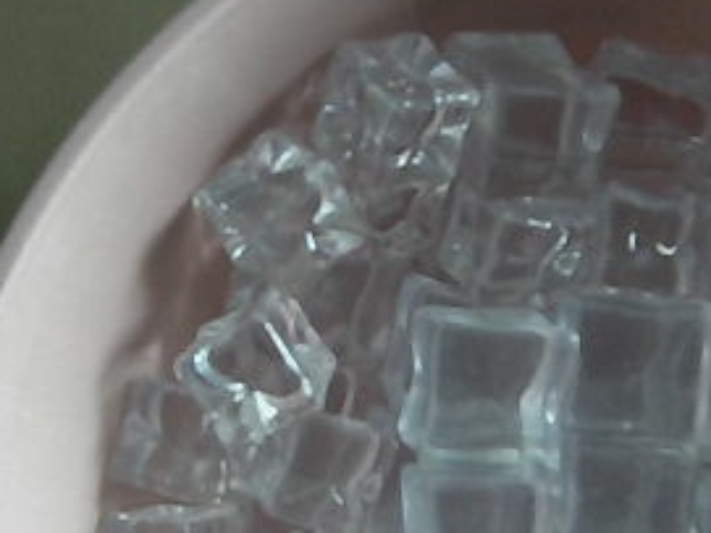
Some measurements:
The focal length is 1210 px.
What's the z-distance of the pink bowl at column 30, row 502 from the camera?
A. 0.174 m
B. 0.310 m
C. 0.098 m
D. 0.055 m
A. 0.174 m
The surface at column 35, row 164 is further than the surface at column 670, row 195 by how much?
A. 0.045 m
B. 0.030 m
A. 0.045 m
depth of the surface at column 570, row 164
A. 0.201 m
B. 0.318 m
A. 0.201 m
